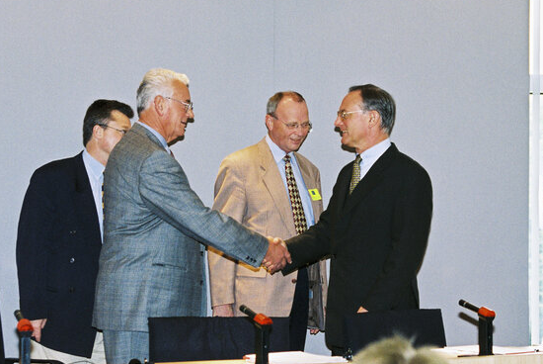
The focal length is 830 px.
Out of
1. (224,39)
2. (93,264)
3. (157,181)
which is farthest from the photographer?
(224,39)

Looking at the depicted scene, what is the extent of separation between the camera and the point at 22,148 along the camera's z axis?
198 inches

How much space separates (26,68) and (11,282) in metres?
1.28

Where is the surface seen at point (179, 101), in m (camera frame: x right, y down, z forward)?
(-0.44, -0.38, 3.95)

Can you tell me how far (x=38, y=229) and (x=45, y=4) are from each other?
1.50 m

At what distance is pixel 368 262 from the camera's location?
3.97 metres

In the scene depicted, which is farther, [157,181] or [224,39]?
[224,39]

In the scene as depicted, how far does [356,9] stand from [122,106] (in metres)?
1.74

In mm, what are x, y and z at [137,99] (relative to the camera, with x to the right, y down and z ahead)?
(-635, -391, 3969)

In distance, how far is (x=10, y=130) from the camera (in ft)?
16.4

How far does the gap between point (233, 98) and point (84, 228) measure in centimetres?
137

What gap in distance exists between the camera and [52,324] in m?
4.39

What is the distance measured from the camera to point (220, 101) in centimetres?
527

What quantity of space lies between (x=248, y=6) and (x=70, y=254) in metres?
2.00

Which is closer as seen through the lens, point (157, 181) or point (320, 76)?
point (157, 181)

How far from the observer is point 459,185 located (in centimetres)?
560

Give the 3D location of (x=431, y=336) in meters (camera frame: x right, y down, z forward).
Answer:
(0.61, 0.59, 3.17)

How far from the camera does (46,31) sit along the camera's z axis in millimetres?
5085

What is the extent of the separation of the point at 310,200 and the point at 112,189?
4.85 feet

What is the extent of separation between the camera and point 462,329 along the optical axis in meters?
5.53

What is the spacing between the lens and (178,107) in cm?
395

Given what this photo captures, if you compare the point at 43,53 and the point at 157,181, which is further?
the point at 43,53

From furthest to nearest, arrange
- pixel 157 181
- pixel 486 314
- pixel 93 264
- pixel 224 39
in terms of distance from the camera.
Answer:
pixel 224 39
pixel 93 264
pixel 157 181
pixel 486 314
